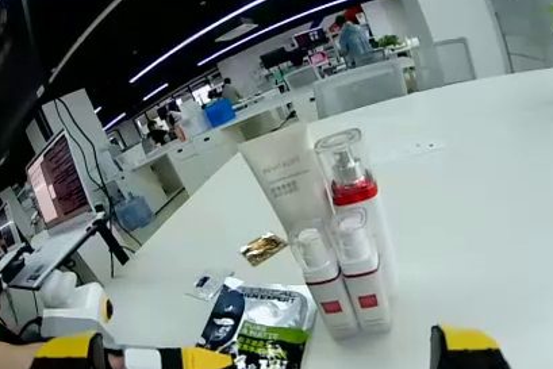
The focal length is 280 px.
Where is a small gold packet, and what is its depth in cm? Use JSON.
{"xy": [267, 246], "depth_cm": 44.3}
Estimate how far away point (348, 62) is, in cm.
348.6
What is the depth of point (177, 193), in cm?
397.4
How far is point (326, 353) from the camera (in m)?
0.23
